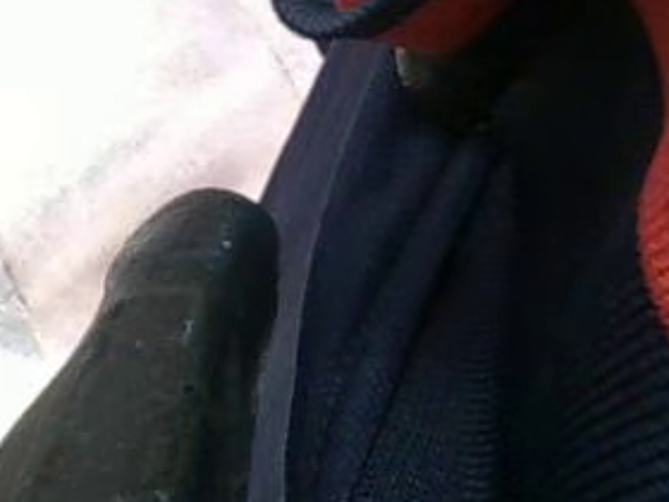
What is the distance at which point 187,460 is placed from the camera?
0.202 ft

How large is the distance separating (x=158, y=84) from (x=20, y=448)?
35.58 inches

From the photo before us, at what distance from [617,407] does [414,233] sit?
0.040m

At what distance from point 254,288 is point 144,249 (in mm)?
11

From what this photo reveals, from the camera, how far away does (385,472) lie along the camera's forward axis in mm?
76

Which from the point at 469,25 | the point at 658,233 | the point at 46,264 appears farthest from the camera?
the point at 46,264

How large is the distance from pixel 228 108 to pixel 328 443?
0.871 m

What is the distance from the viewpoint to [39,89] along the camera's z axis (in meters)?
0.924

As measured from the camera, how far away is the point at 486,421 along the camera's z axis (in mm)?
76

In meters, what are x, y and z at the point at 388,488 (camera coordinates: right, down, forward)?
(0.004, 0.018, 0.075)

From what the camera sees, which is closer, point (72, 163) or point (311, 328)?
point (311, 328)

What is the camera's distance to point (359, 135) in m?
0.100

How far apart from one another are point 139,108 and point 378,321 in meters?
0.868

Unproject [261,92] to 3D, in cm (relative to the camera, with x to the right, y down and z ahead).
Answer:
(-7.2, -15.7, 94.2)

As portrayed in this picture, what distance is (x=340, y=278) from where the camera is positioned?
3.77 inches

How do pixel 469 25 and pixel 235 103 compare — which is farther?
pixel 235 103

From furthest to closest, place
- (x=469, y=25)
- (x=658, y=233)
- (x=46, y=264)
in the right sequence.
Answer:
1. (x=46, y=264)
2. (x=469, y=25)
3. (x=658, y=233)

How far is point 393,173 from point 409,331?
0.71 inches

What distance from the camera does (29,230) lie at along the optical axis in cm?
86.1

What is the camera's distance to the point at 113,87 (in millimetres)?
932

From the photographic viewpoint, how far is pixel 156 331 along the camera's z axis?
0.236 feet

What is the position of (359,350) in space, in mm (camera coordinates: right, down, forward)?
(2, 9, 88)
